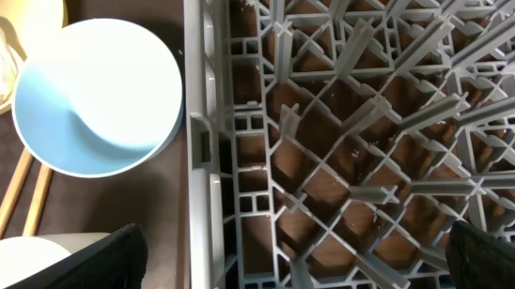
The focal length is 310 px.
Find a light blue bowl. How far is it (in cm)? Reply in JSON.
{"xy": [98, 112], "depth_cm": 26.5}
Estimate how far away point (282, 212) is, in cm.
25.4
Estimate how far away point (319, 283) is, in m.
0.245
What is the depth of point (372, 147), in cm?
26.4
